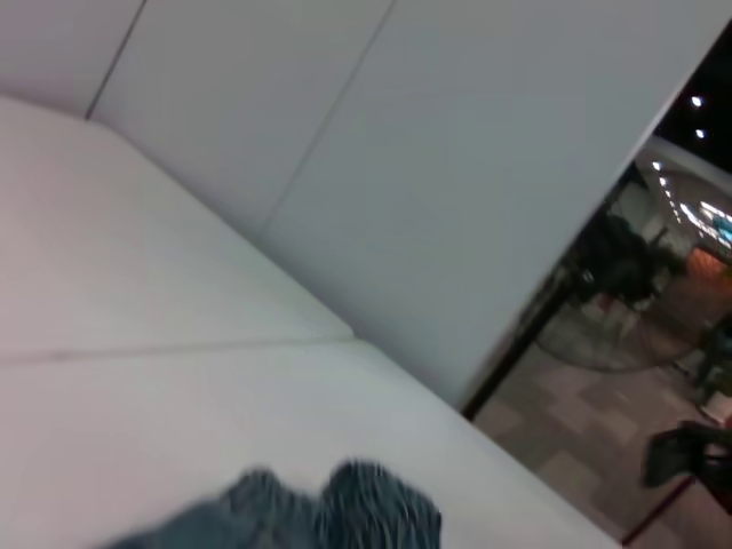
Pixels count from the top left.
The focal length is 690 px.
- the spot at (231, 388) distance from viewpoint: 22.9 inches
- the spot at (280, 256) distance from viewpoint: 41.1 inches
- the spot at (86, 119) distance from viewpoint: 46.1 inches
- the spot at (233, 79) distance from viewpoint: 41.9 inches
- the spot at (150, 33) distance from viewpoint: 44.0 inches
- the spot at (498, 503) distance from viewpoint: 26.5 inches
